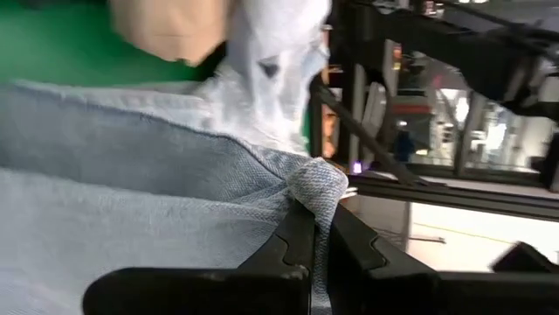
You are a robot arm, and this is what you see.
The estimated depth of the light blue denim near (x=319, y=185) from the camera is 9.1 cm.
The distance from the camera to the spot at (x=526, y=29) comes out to 34.3 cm.
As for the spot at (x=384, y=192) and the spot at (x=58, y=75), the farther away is the spot at (x=384, y=192).
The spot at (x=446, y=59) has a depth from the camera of 39.6 cm.
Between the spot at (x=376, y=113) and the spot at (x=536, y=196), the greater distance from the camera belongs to the spot at (x=376, y=113).
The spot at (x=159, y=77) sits 23.7 cm from the camera.
